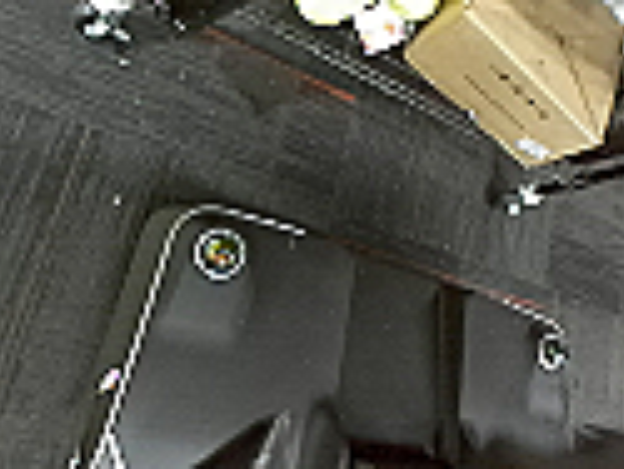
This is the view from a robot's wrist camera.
Question: Taking depth into account, what's the distance between the floor near (42, 187) and point (12, 42)?
Options: 16.3 inches | 8.3 inches | 4.3 inches
Answer: 8.3 inches

Question: Compute the norm of the vector from point (142, 246) to point (451, 187).
Options: 45.9 inches | 27.7 inches
Answer: 27.7 inches

Question: depth from camera for the floor near (42, 187)
Options: 8.8 inches | 26.2 inches | 15.2 inches
Answer: 26.2 inches

Question: If you measured from the camera, would point (451, 187) or point (12, 42) be closer?
Options: point (451, 187) | point (12, 42)
Answer: point (12, 42)

Question: Please report the distance between the lens and point (232, 102).
Options: 15.1 inches | 31.7 inches
Answer: 31.7 inches

Question: Estimate the real-world distance between point (282, 356) and point (77, 271).
Options: 14.3 inches | 6.8 inches
Answer: 14.3 inches

Question: how about point (142, 246), is it farther than 10 inches from the camera
Options: Yes | No
Answer: Yes

Question: From where this photo was taken, how far away is point (77, 271)?
Options: 26.4 inches | 13.8 inches | 50.7 inches | 97.3 inches
Answer: 26.4 inches

